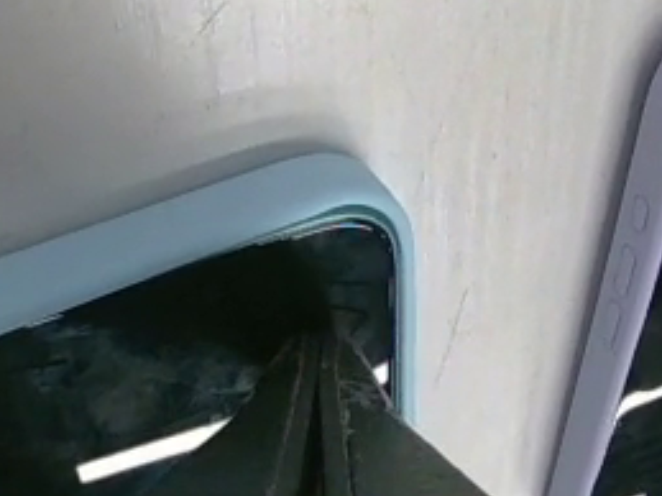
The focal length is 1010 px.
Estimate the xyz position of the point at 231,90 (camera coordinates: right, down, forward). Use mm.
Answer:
(-13, -20, 128)

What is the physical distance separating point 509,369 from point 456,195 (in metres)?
0.052

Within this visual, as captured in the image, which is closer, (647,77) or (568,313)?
(647,77)

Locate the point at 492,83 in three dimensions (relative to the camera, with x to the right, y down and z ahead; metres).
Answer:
(0.023, -0.024, 0.144)

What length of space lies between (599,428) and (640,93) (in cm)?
8.5

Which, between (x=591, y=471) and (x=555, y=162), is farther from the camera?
(x=591, y=471)

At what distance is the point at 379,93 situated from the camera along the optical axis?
137mm

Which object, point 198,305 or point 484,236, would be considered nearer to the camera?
point 198,305

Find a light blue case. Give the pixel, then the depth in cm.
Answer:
[14,305], 12.3 cm

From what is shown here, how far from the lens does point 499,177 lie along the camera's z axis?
158mm

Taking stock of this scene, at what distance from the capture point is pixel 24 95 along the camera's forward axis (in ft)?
0.384

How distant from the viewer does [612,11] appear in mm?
144

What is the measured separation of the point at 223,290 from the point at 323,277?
0.015 m

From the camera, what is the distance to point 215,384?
0.145 metres

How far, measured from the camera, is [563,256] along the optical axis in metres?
0.179

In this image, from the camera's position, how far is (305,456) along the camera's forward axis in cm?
9.9

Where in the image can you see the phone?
(52, 407)

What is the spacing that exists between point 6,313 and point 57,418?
2.2 cm

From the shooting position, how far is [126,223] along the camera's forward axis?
0.131 metres
